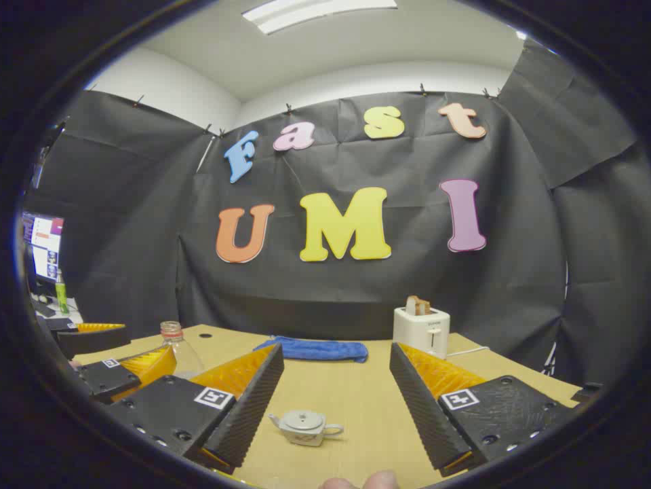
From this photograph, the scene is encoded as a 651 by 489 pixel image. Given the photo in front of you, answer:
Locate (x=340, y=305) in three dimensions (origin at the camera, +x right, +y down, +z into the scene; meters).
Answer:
(0.050, 0.248, 0.739)

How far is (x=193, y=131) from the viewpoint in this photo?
1.127 meters

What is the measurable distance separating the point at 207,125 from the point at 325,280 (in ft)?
5.235

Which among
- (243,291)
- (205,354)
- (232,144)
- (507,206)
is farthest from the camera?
(232,144)

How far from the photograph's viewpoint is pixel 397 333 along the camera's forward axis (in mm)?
595

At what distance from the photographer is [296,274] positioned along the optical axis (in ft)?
2.679

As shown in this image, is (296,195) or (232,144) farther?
(232,144)

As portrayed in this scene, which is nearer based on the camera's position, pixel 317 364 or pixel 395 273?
pixel 317 364

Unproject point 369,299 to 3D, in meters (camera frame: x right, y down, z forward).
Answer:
(0.153, 0.218, 0.716)

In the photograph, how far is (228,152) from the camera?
1175 mm

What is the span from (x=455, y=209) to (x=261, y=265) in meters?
0.795

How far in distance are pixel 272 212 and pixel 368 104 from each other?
87.4cm

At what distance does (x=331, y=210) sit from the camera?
84.2 cm

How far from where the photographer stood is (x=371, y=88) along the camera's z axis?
128.9 centimetres

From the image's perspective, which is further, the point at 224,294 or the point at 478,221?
the point at 224,294

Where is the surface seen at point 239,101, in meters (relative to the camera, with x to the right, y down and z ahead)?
(-1.019, -1.851, 1.795)

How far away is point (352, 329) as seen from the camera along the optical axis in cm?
71.8

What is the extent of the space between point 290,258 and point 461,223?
2.158 feet

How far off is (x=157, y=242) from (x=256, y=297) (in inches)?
27.53

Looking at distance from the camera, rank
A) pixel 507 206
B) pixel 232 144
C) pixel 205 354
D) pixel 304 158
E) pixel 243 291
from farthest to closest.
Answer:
pixel 232 144 → pixel 304 158 → pixel 243 291 → pixel 507 206 → pixel 205 354

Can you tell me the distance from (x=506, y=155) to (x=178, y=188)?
5.713 feet

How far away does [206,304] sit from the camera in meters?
0.921

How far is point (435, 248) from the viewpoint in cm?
66.8
